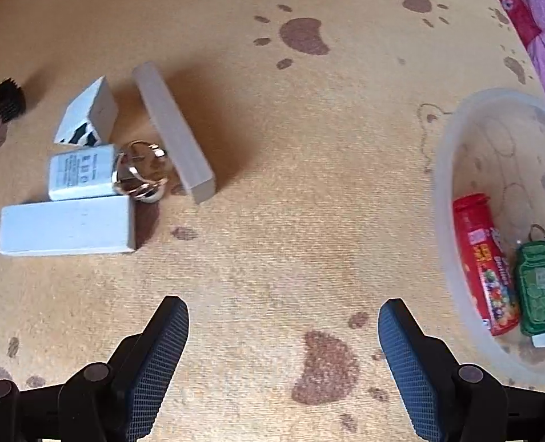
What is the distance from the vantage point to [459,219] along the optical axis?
19.6 cm

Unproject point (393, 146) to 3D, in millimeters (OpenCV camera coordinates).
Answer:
(84, -51, 229)

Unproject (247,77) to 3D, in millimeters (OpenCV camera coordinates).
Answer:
(-18, -99, 229)

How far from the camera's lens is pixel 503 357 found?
164 millimetres

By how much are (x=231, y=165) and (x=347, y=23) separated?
16.4cm

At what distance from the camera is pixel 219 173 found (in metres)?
0.210

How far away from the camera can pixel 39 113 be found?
0.676 ft

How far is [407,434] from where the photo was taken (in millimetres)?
180

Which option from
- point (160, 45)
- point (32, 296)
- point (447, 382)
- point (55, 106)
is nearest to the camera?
point (447, 382)

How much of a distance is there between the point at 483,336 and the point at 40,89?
34.1 centimetres

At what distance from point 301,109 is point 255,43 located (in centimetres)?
6.6

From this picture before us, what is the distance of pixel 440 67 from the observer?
0.845 ft

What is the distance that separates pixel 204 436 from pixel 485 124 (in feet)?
1.004

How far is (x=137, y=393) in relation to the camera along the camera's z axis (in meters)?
0.070

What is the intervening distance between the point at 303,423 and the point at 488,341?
0.116 metres

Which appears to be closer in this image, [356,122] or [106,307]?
[106,307]

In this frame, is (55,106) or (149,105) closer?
(149,105)

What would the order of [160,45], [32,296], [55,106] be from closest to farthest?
[32,296] → [55,106] → [160,45]

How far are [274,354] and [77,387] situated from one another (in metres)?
0.134

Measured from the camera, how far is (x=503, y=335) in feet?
0.667

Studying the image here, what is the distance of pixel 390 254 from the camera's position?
209 millimetres

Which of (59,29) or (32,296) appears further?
(59,29)

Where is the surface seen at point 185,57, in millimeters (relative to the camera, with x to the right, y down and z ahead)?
(-63, -117, 228)
